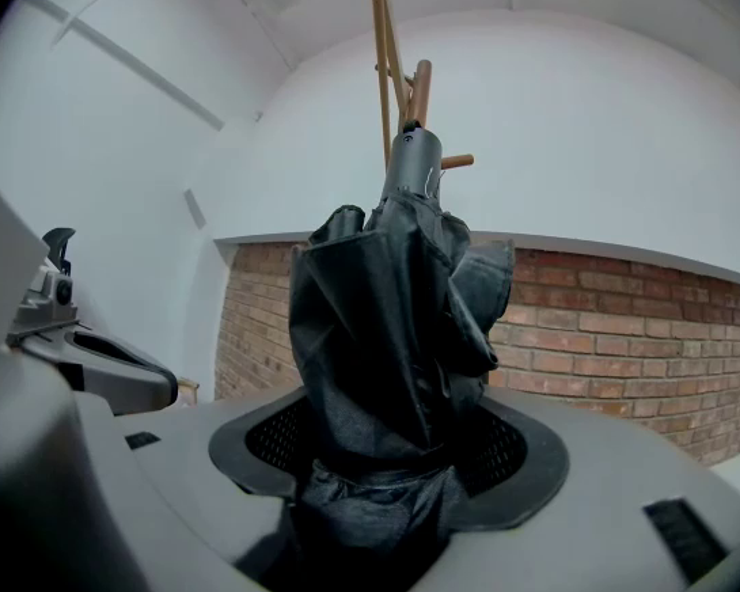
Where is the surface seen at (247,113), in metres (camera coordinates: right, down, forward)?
(-0.886, -1.219, 1.007)

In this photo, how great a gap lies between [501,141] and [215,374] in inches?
65.90

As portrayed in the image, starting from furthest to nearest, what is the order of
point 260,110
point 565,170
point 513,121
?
1. point 260,110
2. point 513,121
3. point 565,170

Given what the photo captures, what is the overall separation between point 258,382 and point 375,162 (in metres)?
1.00

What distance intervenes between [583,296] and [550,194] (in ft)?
0.95

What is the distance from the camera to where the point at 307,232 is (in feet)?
2.16

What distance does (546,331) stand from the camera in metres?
0.42

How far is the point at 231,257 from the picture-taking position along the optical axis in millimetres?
1103

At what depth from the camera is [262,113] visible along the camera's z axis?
3.587 feet

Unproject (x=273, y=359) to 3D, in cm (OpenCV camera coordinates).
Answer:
(-40.9, 27.0, 83.3)

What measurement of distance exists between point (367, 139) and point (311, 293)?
757 millimetres

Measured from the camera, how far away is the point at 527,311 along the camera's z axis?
17.78 inches

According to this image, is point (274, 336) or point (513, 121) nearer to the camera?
point (513, 121)

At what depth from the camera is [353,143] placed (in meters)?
0.62

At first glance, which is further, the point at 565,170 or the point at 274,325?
the point at 274,325

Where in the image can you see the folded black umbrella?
[394, 326]

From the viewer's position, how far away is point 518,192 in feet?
1.23

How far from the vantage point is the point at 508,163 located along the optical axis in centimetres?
39.0
